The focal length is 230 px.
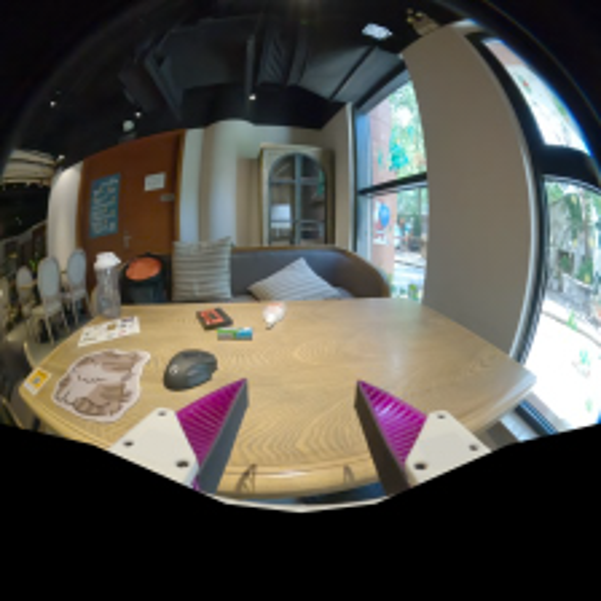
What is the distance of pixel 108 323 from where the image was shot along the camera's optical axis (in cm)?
56.5

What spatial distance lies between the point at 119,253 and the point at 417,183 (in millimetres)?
3618

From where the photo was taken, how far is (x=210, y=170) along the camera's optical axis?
238.4 centimetres

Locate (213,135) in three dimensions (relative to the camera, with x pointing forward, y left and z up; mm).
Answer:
(2231, 1090, 2042)

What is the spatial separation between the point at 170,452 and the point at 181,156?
331.1 centimetres

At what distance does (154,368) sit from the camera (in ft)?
1.26

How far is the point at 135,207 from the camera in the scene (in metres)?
2.44

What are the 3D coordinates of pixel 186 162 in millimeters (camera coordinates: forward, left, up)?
(2369, 1473, 1766)

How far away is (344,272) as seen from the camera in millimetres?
1645

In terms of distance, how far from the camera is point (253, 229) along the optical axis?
284.4 cm

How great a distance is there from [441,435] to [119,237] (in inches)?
145.58

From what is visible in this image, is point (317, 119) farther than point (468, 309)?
Yes

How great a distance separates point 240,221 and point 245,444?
2846 millimetres

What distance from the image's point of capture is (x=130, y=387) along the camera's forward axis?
31.3 cm

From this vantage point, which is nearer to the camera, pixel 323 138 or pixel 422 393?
pixel 422 393

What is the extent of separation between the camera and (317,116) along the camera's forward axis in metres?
2.33

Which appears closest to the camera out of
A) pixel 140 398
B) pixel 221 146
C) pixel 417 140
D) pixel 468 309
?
pixel 140 398
